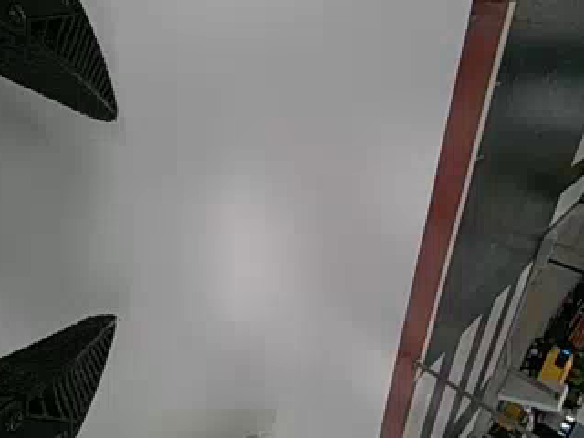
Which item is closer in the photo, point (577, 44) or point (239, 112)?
point (239, 112)

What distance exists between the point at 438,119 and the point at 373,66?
0.521 ft

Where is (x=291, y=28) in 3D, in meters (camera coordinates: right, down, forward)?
(-0.001, -0.129, 0.266)

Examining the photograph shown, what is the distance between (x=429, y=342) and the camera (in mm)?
3531

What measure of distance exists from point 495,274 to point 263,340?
15.173ft

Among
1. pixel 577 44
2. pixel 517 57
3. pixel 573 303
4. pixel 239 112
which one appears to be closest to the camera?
pixel 239 112

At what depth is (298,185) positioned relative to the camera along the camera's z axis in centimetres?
32.5

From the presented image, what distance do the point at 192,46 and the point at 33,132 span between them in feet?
0.314

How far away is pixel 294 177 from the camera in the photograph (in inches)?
12.58

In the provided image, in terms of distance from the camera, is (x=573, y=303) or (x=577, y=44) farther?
(x=573, y=303)

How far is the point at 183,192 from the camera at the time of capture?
0.814 feet

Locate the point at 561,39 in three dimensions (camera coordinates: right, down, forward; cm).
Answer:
(224.0, -150.1, 337.9)

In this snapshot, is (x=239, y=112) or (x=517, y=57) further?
(x=517, y=57)

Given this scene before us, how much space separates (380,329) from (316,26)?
411 mm

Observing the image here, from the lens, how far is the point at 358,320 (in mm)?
493

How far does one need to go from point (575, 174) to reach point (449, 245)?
4205 mm

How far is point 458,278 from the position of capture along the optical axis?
3.480 metres

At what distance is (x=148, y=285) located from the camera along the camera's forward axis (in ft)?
0.829

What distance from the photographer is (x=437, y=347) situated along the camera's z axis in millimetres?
3741

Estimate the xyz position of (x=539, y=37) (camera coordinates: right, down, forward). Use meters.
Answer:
(1.844, -1.359, 3.020)

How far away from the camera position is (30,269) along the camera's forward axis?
196 millimetres

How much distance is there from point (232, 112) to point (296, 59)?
6.5cm

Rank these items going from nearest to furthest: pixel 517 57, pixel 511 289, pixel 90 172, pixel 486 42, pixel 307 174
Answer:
pixel 90 172 < pixel 307 174 < pixel 486 42 < pixel 517 57 < pixel 511 289
